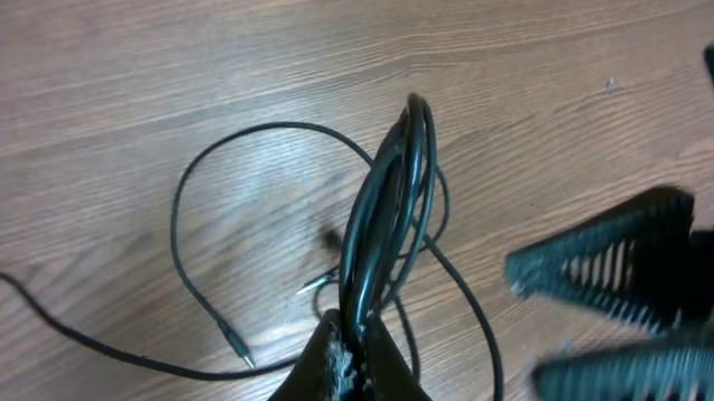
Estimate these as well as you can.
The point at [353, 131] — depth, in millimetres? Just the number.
379
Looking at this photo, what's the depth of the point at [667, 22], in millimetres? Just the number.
557
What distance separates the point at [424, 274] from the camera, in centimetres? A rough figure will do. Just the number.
39
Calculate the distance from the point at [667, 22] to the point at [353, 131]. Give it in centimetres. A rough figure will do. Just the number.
55
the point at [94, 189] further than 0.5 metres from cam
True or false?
false
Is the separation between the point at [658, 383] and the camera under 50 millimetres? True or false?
false
